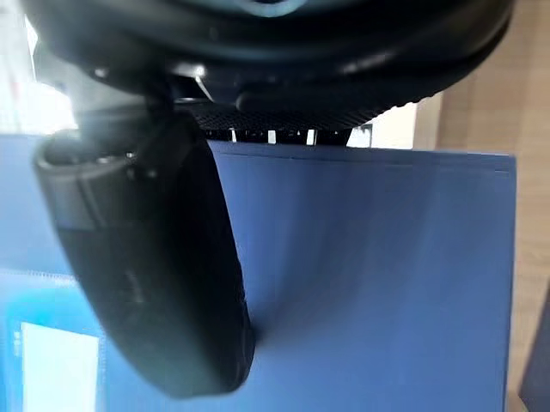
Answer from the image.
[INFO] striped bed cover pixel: Not in this picture.
[INFO] the blue cover near (377, 282) distance from lens: 91mm.
[INFO] pixel (397, 223) observed depth: 90mm.
